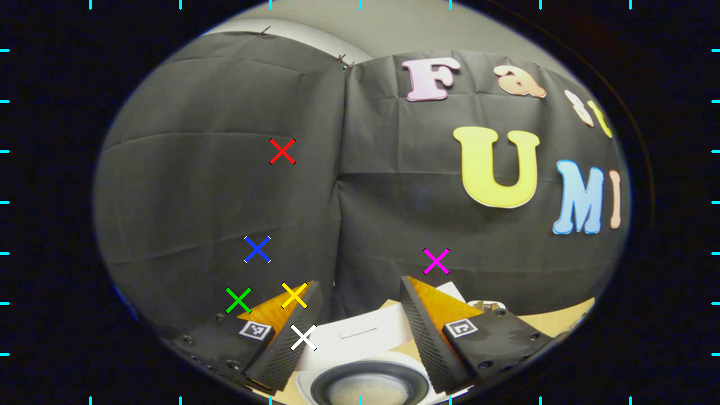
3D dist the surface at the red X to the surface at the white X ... 70 centimeters
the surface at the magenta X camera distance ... 62 centimeters
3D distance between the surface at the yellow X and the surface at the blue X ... 58 centimeters
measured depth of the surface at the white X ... 8 centimeters
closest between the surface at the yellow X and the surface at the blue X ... The surface at the yellow X
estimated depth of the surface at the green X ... 49 centimeters
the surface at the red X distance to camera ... 64 centimeters
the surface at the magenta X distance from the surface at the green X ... 80 centimeters
